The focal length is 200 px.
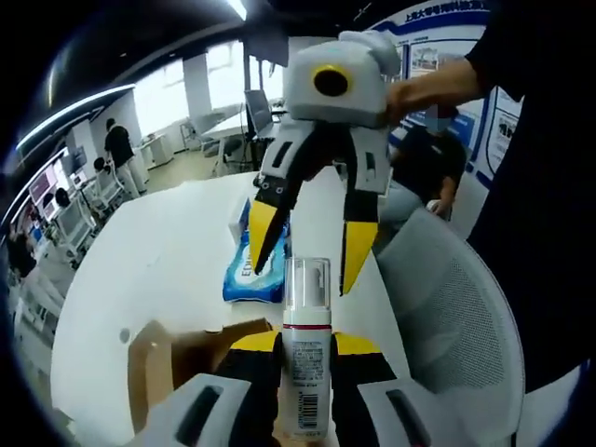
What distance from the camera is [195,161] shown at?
2.927 metres

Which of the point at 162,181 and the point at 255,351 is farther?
the point at 162,181

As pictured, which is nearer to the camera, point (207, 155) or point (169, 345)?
point (169, 345)

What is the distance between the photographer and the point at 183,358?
0.218m

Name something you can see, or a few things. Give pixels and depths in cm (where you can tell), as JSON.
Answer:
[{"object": "bottle", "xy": [304, 359], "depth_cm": 9.0}, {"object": "open cardboard box", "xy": [155, 359]}, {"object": "white worktop", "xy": [158, 271], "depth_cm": 41.0}, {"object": "blue soft pack", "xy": [244, 277], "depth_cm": 35.7}, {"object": "grey mesh chair", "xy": [446, 327]}]

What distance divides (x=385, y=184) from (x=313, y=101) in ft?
0.257

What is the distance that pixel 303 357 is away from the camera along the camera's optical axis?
90 mm

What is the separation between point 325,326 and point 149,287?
50.0 centimetres

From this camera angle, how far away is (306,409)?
78mm

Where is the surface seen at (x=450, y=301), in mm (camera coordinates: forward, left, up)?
(250, -238, -98)

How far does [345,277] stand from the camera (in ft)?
0.392

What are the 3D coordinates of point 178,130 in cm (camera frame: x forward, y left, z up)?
(317.6, 288.6, 250.5)

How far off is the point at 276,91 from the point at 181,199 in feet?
12.950

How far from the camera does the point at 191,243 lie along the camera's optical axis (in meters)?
0.479

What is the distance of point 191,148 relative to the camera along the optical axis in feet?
11.419

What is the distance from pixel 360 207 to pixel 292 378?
4.38 inches

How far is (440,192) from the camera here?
891 millimetres

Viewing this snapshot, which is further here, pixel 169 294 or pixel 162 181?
pixel 162 181
